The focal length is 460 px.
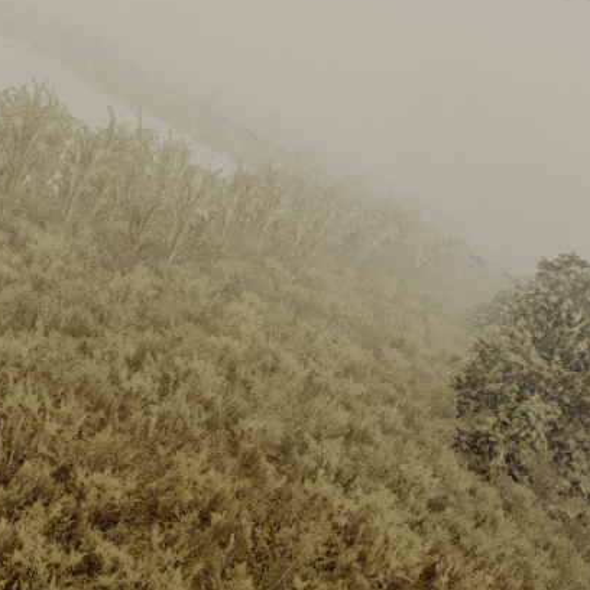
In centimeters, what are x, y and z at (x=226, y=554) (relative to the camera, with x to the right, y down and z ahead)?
(-58, 220, 403)

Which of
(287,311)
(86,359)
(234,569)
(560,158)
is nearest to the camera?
(234,569)

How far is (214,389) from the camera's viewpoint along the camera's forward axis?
523 centimetres

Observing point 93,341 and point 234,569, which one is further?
point 93,341

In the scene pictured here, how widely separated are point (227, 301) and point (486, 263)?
1933 centimetres

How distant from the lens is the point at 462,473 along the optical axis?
586cm

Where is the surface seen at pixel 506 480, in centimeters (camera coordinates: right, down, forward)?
(291, 253, 638)

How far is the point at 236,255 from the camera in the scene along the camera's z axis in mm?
9259

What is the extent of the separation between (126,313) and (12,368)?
1.38 metres

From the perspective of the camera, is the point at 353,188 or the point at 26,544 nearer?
the point at 26,544

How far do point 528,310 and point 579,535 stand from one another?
10.5ft

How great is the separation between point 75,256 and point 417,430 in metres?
5.64

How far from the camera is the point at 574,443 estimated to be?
661 centimetres

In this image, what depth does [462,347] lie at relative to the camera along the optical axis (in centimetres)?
1121

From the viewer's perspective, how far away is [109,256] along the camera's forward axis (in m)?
6.74

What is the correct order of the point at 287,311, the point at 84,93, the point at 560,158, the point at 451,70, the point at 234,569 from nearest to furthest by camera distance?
the point at 234,569
the point at 287,311
the point at 84,93
the point at 451,70
the point at 560,158

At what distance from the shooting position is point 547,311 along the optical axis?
23.4 ft

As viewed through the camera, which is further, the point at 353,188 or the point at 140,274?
the point at 353,188

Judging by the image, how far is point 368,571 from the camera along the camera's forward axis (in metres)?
4.39
